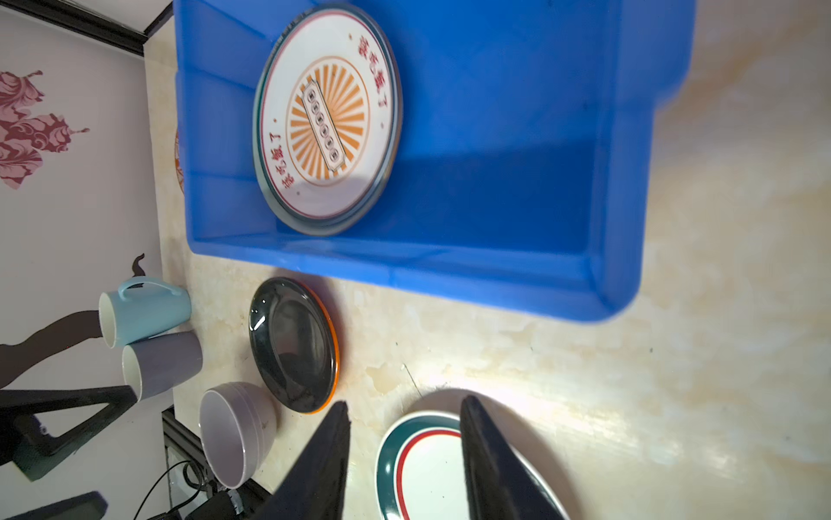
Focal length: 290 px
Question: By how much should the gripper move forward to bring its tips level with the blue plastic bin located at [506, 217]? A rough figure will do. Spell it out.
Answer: one hundred forty-two millimetres

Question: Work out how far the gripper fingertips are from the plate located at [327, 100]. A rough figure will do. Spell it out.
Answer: two hundred seventy-three millimetres

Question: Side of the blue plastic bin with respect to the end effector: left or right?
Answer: right

